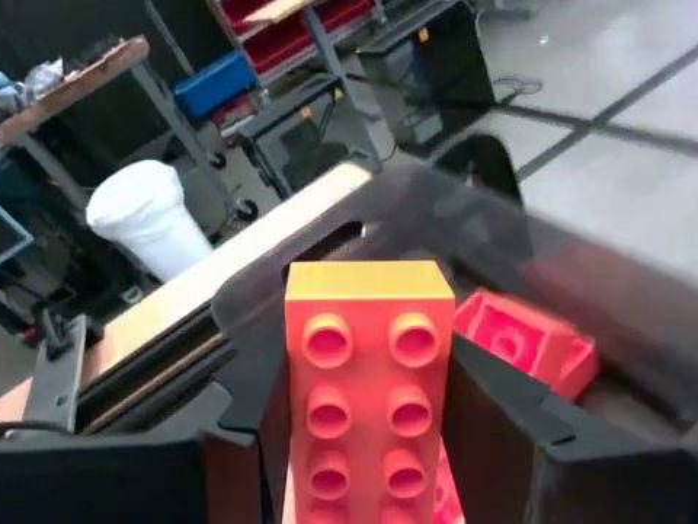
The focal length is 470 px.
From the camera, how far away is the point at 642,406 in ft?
0.644

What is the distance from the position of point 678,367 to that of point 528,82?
2.437 metres

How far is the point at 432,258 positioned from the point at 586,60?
236.6 cm

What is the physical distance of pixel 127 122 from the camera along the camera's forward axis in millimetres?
3043

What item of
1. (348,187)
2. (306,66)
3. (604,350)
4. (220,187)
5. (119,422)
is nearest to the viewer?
(604,350)

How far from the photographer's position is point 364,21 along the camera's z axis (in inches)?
133.66

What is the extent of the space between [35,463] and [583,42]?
2828 mm

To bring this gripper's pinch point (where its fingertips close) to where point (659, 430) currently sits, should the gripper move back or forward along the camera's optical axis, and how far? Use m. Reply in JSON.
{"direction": "forward", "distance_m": 0.079}

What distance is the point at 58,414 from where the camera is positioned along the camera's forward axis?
0.338 m

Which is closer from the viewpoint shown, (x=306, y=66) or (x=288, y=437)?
(x=288, y=437)

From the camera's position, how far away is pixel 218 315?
0.247m

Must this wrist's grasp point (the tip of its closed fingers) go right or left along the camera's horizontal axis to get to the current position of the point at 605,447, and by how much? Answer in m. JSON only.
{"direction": "right", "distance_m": 0.025}

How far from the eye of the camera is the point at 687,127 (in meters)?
1.601

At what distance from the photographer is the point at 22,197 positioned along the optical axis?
1.950 m

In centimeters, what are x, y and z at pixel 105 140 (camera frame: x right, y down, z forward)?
(-161.5, -80.3, 302.3)

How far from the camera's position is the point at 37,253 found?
6.843 feet

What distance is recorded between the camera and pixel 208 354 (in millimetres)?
340

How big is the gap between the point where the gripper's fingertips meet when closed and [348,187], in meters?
0.356

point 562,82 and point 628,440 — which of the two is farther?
point 562,82

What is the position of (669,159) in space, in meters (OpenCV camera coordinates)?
(1.024, -0.328, 1.529)

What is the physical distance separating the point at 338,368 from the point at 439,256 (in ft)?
0.761

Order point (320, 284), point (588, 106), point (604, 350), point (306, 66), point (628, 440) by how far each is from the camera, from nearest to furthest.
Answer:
point (628, 440) < point (320, 284) < point (604, 350) < point (588, 106) < point (306, 66)

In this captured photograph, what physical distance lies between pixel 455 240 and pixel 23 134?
2.192m

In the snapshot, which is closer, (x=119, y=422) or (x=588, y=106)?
(x=119, y=422)

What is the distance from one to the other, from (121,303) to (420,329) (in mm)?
2443

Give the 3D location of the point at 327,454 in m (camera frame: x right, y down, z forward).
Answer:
(-0.005, 0.040, 0.098)

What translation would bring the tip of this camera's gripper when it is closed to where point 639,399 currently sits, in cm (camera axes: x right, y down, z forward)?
(11.4, 3.8, 8.8)
